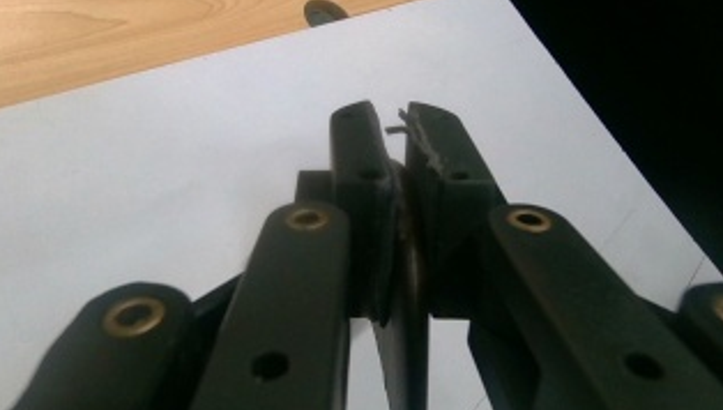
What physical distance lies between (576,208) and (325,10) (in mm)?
300

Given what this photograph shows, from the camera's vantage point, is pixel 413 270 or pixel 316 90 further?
pixel 316 90

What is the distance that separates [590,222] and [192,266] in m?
0.37

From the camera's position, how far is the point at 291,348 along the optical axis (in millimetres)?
57

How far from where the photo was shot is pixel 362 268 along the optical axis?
0.308 feet

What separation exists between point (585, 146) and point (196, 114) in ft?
1.33

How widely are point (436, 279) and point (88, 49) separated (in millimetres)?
322

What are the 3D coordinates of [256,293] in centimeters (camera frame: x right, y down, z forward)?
(-1.4, 1.2, 6.6)

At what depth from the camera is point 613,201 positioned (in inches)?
20.29

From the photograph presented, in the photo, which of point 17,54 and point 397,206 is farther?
point 17,54

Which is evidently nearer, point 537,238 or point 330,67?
point 537,238

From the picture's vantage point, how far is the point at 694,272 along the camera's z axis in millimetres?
535

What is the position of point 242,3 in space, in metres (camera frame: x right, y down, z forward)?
(-0.098, -0.166, 0.406)

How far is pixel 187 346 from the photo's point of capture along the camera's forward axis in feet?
0.20

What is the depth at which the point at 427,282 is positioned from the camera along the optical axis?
9.1 centimetres

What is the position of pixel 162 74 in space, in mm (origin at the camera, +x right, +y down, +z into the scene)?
(-129, -84, 320)

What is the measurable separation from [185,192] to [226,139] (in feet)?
0.16

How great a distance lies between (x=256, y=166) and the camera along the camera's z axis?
326mm

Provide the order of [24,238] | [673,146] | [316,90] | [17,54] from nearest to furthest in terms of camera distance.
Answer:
[24,238]
[17,54]
[316,90]
[673,146]

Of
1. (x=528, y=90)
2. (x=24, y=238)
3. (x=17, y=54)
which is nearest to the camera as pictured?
(x=24, y=238)

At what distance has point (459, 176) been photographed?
90 millimetres

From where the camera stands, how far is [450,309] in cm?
9.4

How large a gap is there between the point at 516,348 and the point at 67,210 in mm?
256
